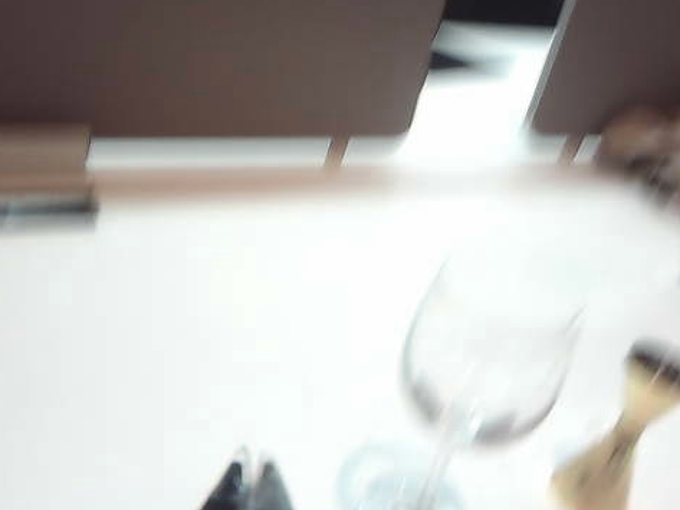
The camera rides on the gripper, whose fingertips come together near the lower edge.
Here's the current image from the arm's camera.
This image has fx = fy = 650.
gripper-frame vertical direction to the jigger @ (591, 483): down
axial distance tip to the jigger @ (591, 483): 23.0cm
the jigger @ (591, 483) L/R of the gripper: right
